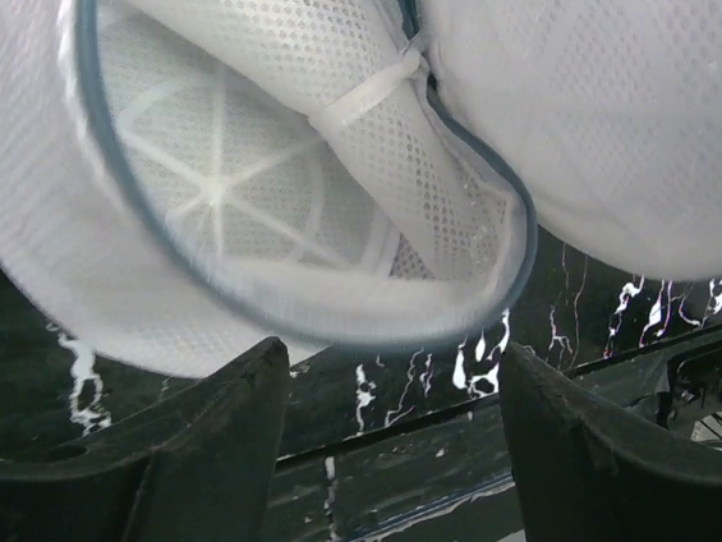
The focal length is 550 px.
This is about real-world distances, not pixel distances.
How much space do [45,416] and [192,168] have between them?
121 millimetres

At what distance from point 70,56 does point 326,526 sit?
0.283m

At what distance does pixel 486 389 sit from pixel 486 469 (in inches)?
2.66

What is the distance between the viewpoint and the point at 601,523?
72mm

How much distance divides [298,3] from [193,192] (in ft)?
0.295

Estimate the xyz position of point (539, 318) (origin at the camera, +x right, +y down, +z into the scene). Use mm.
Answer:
(115, 31, 347)

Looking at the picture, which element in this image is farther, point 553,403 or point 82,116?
point 82,116

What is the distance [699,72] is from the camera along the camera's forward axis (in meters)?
0.127

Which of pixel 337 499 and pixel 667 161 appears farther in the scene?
pixel 337 499

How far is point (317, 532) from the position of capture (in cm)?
32.2

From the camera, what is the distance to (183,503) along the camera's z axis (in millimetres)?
80

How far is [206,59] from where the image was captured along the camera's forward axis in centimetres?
22.5

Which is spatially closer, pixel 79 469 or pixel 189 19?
pixel 79 469

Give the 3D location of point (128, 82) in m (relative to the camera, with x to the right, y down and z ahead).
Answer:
(-0.087, -0.071, 0.216)

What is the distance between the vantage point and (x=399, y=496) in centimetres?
34.2

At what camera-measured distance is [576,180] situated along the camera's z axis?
0.590 feet

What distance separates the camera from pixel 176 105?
0.738 feet
